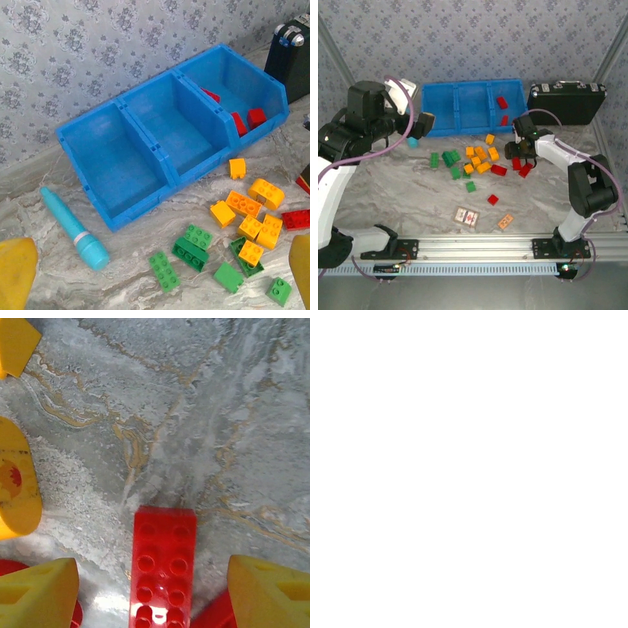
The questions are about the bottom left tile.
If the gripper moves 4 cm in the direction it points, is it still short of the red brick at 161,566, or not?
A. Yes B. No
B.
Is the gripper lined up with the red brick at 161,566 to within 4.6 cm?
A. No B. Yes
B.
